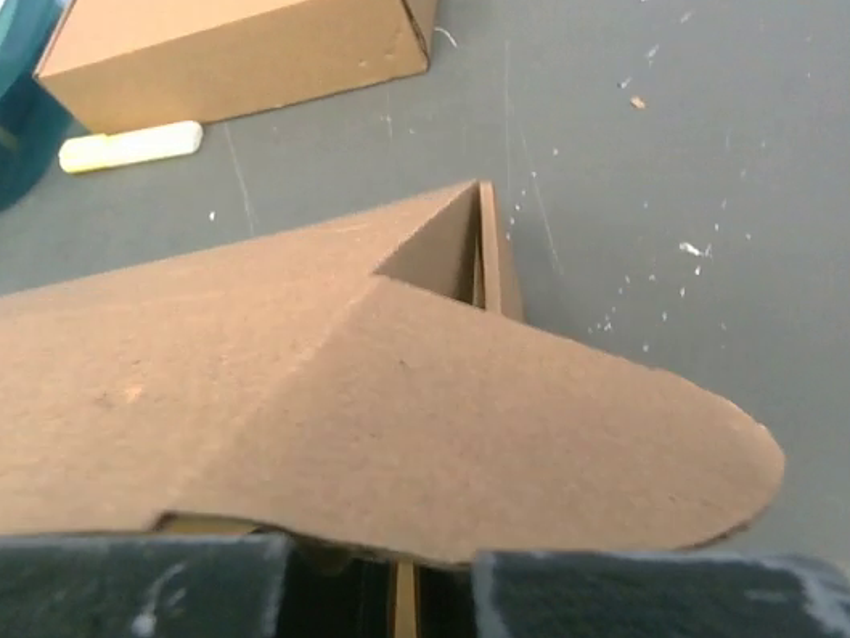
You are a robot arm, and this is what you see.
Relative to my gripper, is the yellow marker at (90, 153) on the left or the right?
left
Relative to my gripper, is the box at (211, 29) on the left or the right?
left
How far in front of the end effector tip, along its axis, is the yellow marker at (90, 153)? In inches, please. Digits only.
11.7
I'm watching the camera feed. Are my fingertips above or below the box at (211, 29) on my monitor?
Below.
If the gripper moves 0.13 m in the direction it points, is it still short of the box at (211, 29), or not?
Yes.
